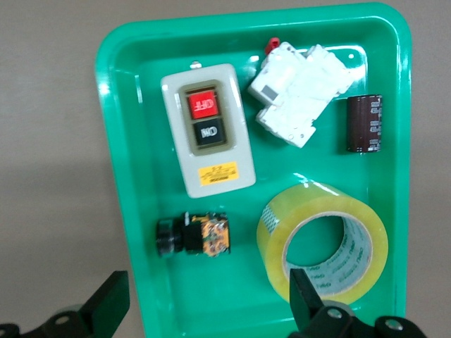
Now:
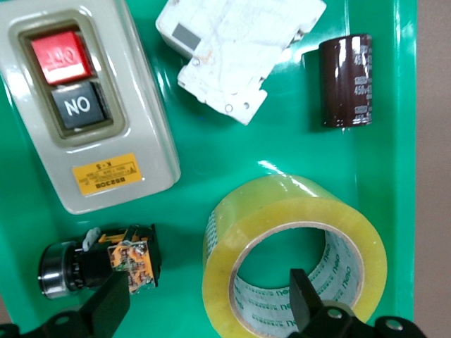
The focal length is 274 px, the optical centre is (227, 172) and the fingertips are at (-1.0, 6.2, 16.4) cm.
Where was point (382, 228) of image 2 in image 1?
[385, 223]
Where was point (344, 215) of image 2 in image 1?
[361, 209]
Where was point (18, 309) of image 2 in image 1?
[138, 262]
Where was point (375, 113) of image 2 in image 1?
[383, 144]
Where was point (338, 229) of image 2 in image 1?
[356, 218]
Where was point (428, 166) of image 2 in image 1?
[419, 182]
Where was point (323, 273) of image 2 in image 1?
[342, 255]
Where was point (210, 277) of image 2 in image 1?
[272, 245]
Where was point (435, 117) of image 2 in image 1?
[425, 148]
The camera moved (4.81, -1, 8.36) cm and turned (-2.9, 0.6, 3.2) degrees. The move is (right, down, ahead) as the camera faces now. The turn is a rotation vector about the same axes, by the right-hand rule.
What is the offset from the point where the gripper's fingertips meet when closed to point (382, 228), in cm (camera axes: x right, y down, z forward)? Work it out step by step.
Match in image 1: (385, 223)
Lens distortion: small
Without the rotation = (385, 223) rotated by (2.9, -0.6, -3.2) degrees = (382, 200)
Shift in y = 200 - 228 = -28 px
Pixels from centre = 200 - 172 = 28 px
Depth = (focal length * move down - pixels from centre * move ahead) / shift = (274 * (-1) - 28 * 8.36) / (-28) = (-274 - 234.08) / (-28) = -508.08 / (-28) = 18.1 cm
Right of the camera = (x - centre x) * depth / focal length = (382 - 227) * 18.1 / 274 = 10.2 cm
Down from the camera = (y - centre y) * depth / focal length = (228 - 172) * 18.1 / 274 = 3.7 cm
Offset = (right, down, depth) - fingertips = (10.2, 3.7, 18.1) - (-1.0, 6.2, 16.4) = (11.2, -2.5, 1.7) cm
Would closing now pinch that exact spot? no
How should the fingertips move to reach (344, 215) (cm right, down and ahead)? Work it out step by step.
Match in image 1: (361, 209)
Lens distortion: small
Without the rotation = (361, 209) rotated by (2.9, -0.6, -3.2) degrees = (358, 187)
Shift in y = 187 - 215 = -28 px
Pixels from centre = 187 - 172 = 15 px
Depth = (focal length * move down - pixels from centre * move ahead) / shift = (274 * (-1) - 15 * 8.36) / (-28) = (-274 - 125.4) / (-28) = -399.4 / (-28) = 14.3 cm
Right of the camera = (x - centre x) * depth / focal length = (344 - 227) * 14.3 / 274 = 6.1 cm
Down from the camera = (y - centre y) * depth / focal length = (215 - 172) * 14.3 / 274 = 2.2 cm
Offset = (right, down, depth) - fingertips = (6.1, 2.2, 14.3) - (-1.0, 6.2, 16.4) = (7.1, -4.0, -2.1) cm
Would closing now pinch that exact spot? no
